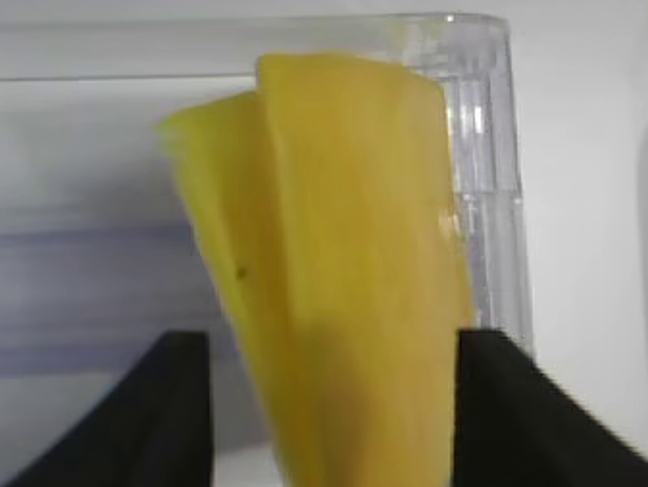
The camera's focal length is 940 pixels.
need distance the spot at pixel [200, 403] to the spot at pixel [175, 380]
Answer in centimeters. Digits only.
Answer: 1.0
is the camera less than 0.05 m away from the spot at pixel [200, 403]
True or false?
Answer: false
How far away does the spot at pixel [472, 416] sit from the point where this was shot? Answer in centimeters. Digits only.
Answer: 10.8
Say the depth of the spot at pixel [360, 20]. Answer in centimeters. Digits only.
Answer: 22.7
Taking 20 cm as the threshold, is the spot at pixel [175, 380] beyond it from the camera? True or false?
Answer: false
